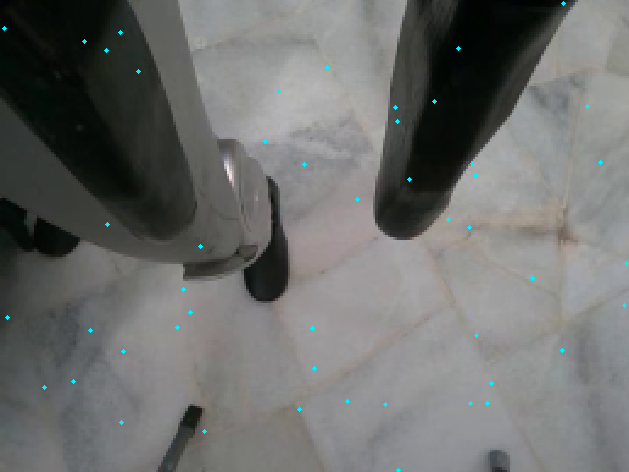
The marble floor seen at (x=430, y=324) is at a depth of 23.4 inches.
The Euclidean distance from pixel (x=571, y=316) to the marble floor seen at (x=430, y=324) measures 8.7 inches.
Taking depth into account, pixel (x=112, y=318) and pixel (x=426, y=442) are 19.4 inches apart.
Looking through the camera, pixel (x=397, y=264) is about 24.0 inches away.
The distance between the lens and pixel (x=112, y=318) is 23.0 inches.
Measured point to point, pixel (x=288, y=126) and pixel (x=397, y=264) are 11.0 inches apart.
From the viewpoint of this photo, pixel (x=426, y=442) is 22.1 inches away.
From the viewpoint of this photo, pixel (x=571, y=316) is 23.7 inches away.
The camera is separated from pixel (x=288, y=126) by 25.2 inches.
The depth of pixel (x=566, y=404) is 22.8 inches.
